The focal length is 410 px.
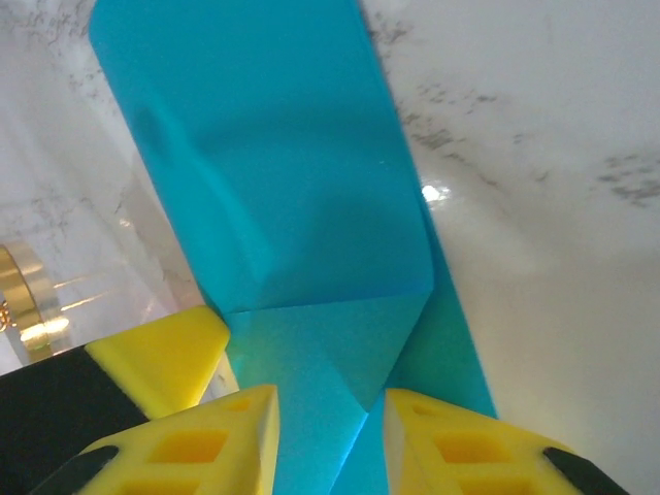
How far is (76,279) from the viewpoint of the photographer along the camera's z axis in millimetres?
265

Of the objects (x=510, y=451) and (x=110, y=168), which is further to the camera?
(x=110, y=168)

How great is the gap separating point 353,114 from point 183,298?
0.366 ft

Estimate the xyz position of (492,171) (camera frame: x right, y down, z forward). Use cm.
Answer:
(2.6, -1.3, 6.4)

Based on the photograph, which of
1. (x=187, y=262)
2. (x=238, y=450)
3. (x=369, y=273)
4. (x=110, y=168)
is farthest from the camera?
(x=110, y=168)

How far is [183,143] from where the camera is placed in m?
0.121

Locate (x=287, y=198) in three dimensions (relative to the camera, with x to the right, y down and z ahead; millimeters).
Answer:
(-10, -13, 99)

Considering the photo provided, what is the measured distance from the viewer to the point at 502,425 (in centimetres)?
7.1

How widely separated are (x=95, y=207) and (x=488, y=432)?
0.198m

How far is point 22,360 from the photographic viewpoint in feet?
1.551

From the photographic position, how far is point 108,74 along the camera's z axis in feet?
0.463

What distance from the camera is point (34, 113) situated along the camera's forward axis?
217mm

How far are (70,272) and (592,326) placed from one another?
299 mm

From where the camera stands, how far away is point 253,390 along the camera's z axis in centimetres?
8.6

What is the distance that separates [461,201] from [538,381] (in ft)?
0.111

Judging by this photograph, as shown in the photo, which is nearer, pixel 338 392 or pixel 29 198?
pixel 338 392

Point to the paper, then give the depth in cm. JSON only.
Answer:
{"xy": [300, 206], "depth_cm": 9.6}

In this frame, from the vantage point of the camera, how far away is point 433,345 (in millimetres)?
82
